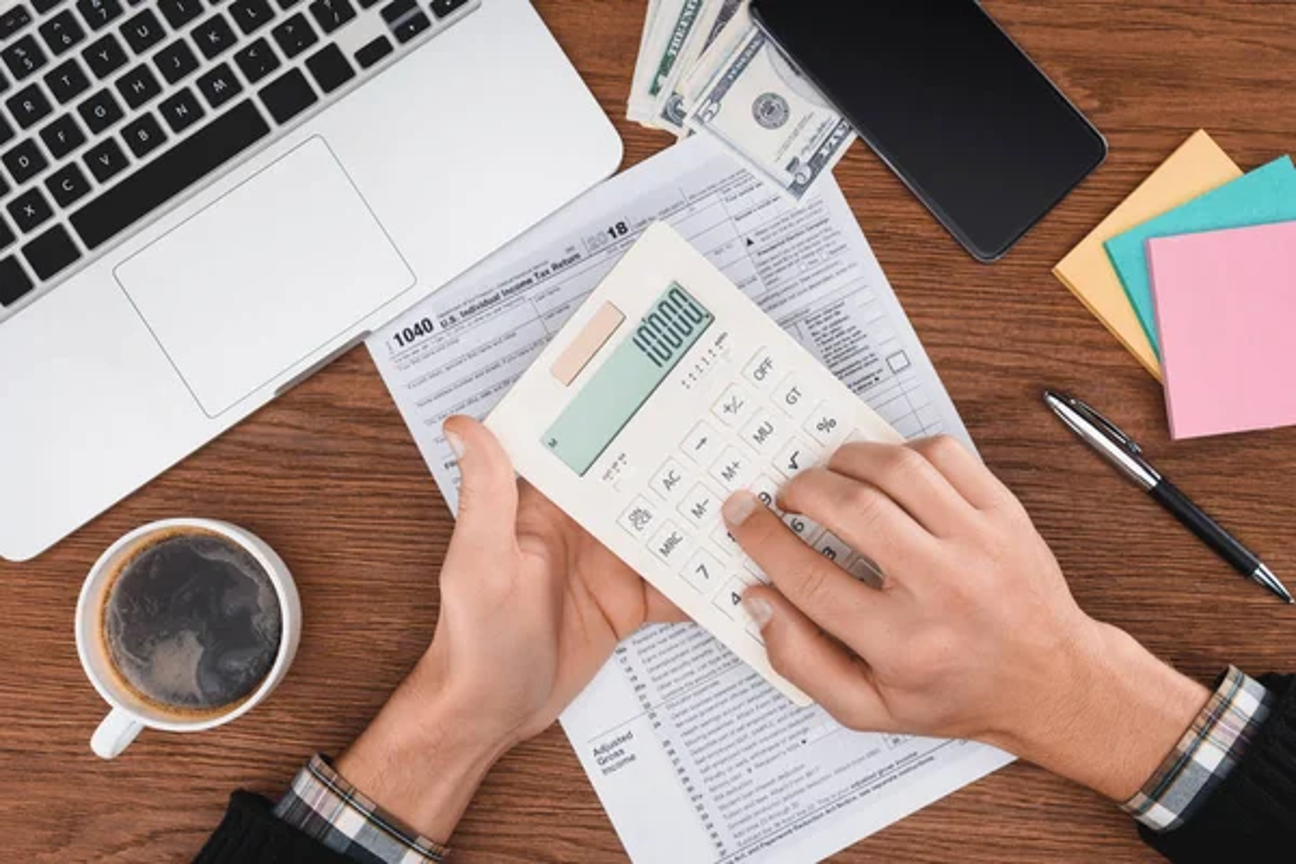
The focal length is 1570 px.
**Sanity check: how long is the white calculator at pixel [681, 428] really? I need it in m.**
0.183 m

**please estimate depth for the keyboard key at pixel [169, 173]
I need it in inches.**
24.0 in

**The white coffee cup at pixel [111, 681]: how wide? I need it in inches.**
3.2 in

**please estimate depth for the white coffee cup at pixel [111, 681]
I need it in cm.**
61.0 cm

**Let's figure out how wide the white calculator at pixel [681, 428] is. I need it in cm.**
11.7 cm

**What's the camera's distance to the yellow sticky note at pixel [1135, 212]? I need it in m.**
0.646 m

